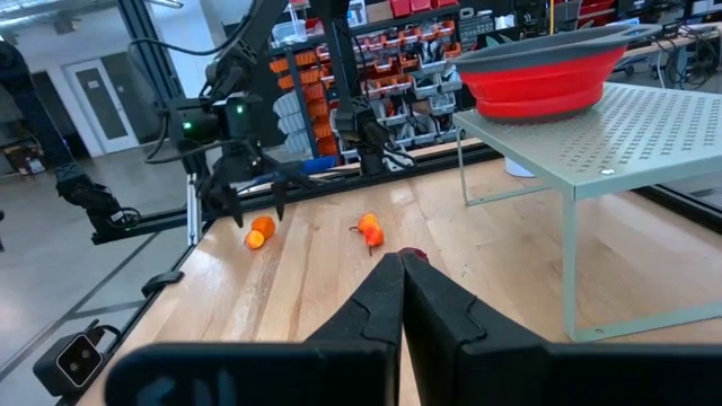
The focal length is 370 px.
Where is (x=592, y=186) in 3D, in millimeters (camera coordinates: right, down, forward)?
(168, -13, 262)

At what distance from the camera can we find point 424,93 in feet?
7.632

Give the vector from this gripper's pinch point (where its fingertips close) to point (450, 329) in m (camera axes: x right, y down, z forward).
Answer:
(0.004, 0.003, -0.048)

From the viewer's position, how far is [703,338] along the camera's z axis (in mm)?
302

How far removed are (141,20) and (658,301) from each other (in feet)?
2.799

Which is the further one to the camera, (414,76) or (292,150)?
(292,150)

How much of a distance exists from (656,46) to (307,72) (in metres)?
2.246

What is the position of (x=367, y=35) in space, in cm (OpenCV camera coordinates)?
(3.2, -107.9, 230.7)

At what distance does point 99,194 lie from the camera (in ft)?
2.538

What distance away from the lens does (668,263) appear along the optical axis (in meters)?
0.390

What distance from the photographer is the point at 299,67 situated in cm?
266.9

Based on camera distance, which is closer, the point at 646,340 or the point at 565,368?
the point at 565,368

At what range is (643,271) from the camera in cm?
38.6

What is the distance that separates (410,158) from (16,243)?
4829 millimetres

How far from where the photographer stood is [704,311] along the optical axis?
0.325m

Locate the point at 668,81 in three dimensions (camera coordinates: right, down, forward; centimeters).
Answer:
(212.5, -85.3, 248.9)

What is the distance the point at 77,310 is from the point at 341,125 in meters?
2.556

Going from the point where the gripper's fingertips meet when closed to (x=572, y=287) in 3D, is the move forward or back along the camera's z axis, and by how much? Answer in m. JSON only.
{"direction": "forward", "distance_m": 0.193}

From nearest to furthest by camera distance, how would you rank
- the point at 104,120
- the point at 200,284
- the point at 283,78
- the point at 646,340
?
the point at 646,340, the point at 200,284, the point at 283,78, the point at 104,120

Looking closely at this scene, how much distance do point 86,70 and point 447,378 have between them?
5.809 meters

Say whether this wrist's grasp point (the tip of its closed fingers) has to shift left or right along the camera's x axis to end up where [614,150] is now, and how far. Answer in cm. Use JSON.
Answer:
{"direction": "right", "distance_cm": 20.4}

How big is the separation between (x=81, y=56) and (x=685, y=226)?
5811 millimetres

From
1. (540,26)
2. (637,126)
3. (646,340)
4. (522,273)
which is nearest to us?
(646,340)

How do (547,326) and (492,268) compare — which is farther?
(492,268)

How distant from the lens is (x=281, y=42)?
104.53 inches

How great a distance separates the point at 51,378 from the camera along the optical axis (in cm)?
37.5

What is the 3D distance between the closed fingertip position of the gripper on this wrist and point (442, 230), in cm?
45.6
